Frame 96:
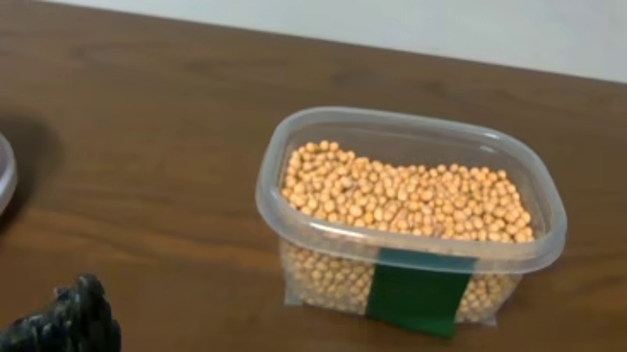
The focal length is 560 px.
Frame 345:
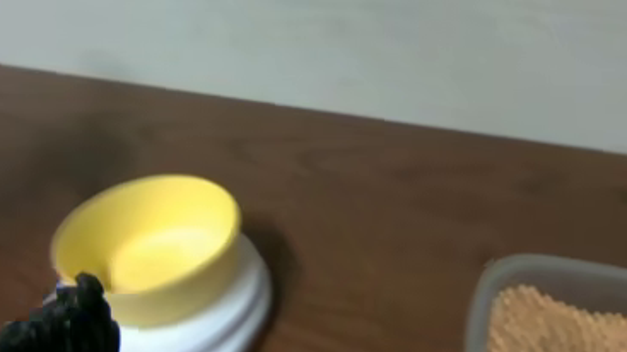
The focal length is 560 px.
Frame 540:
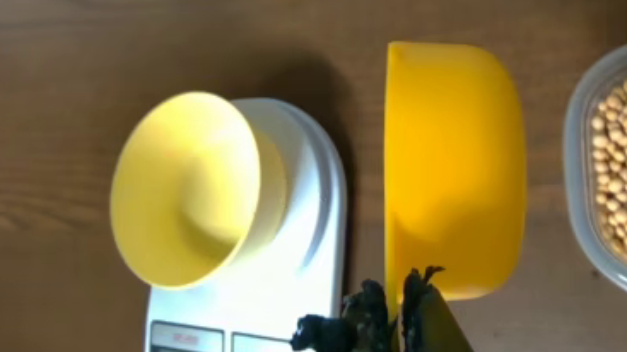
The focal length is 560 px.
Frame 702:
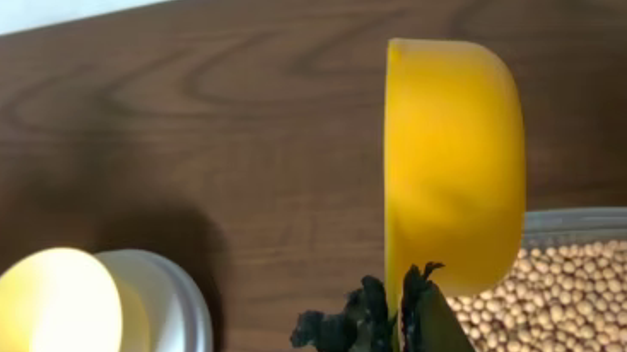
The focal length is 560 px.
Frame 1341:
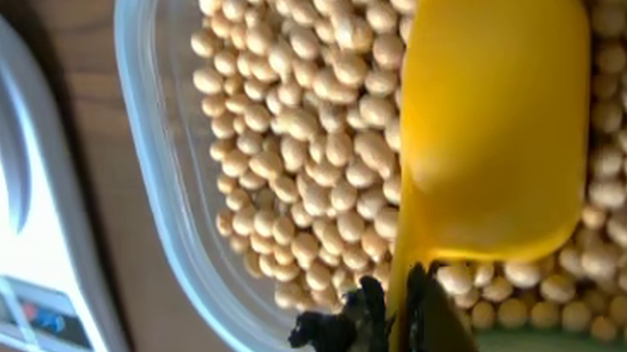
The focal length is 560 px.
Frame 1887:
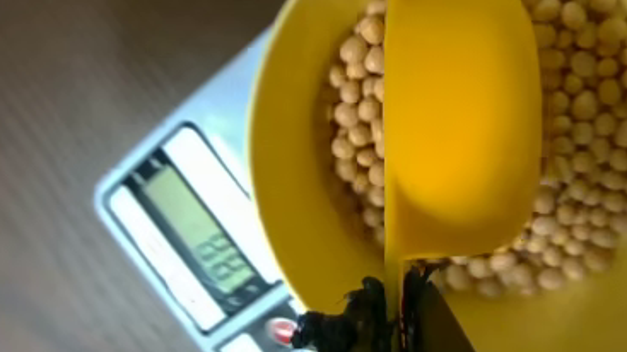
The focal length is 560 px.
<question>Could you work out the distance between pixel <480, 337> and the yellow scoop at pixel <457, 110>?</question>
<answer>0.079 m.</answer>
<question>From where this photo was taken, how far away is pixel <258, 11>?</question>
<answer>0.212 m.</answer>
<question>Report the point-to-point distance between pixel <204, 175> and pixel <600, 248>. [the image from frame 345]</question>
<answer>0.393 m.</answer>
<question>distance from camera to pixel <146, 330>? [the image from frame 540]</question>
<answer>0.455 m.</answer>
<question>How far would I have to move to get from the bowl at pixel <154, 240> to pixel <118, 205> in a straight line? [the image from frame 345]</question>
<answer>0.038 m.</answer>
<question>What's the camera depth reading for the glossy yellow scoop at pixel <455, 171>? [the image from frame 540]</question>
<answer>0.106 m.</answer>
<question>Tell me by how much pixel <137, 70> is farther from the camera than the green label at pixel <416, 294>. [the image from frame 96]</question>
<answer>0.231 m.</answer>
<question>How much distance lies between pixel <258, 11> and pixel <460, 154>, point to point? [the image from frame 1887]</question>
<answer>0.138 m.</answer>
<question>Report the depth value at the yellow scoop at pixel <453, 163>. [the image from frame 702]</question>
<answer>0.105 m.</answer>
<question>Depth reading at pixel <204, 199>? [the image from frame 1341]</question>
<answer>0.148 m.</answer>
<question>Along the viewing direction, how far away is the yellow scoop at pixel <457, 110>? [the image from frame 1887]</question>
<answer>0.096 m.</answer>
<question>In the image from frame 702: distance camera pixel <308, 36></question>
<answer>0.483 m.</answer>
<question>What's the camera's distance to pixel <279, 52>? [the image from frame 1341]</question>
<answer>0.132 m.</answer>
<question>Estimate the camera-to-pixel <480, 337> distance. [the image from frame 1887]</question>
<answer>0.149 m.</answer>
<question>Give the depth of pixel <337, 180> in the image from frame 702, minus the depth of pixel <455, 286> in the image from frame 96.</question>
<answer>0.148 m.</answer>
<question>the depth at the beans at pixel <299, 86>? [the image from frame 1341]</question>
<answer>0.134 m.</answer>
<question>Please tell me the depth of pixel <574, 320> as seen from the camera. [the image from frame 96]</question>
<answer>0.313 m.</answer>
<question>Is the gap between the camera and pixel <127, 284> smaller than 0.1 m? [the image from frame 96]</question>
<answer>No.</answer>
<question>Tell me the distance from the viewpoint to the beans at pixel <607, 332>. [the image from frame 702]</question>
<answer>0.274 m.</answer>
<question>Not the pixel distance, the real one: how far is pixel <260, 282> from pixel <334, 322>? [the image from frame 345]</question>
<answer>0.062 m.</answer>
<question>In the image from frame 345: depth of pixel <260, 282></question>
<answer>0.415 m.</answer>
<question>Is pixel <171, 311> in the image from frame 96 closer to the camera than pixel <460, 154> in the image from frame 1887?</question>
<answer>No.</answer>
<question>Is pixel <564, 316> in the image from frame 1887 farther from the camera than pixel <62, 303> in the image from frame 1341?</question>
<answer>No.</answer>
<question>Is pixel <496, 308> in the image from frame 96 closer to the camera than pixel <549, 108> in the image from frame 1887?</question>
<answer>No.</answer>
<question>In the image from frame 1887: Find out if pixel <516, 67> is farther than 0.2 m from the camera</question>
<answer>No.</answer>
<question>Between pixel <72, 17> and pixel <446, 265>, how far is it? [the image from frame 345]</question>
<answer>0.599 m.</answer>
